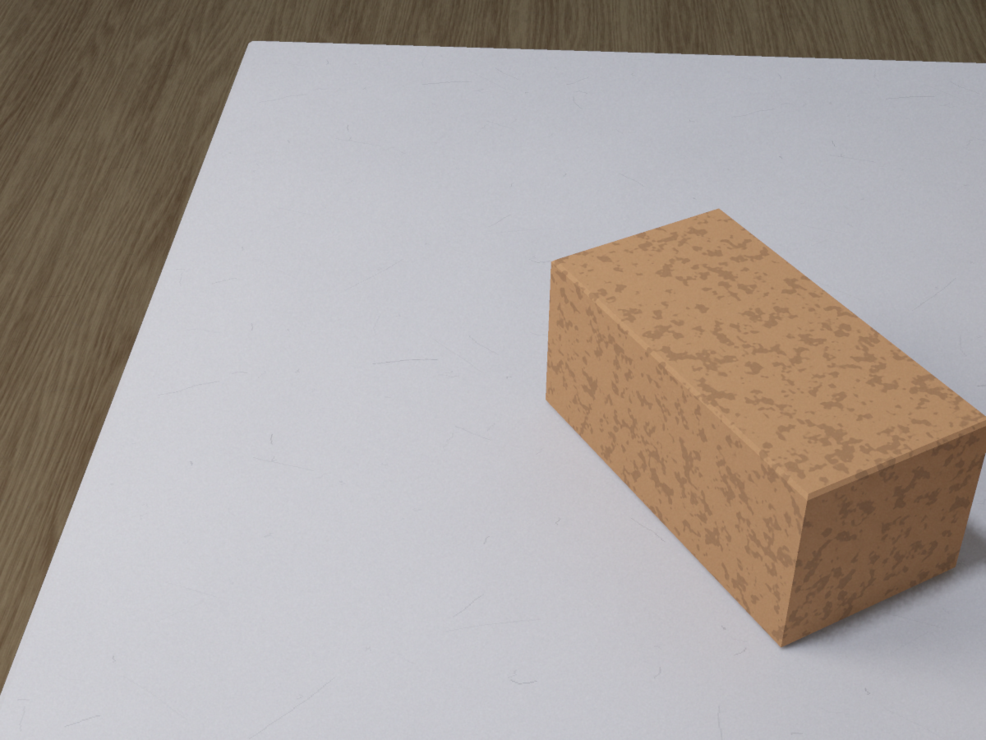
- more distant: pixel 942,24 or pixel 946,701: pixel 942,24
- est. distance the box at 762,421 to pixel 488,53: 10.4 inches
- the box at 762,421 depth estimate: 12.7 inches
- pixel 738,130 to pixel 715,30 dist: 78.8 inches
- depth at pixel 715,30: 96.0 inches
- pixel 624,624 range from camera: 13.2 inches
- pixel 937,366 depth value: 16.1 inches
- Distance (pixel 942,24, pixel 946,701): 91.1 inches
